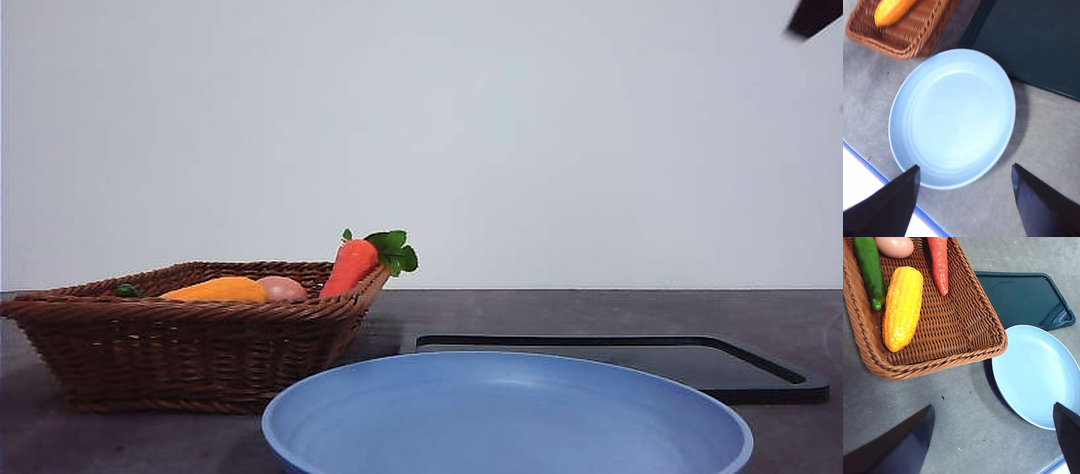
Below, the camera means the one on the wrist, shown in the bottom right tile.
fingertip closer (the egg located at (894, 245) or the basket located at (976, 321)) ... basket
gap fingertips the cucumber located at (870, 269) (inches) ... 12
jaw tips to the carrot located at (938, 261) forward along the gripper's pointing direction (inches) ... 12
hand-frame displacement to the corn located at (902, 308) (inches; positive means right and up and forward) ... (-5, 1, 8)
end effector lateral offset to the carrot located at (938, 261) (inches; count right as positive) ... -4
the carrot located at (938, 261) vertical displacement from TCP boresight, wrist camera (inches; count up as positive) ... 3
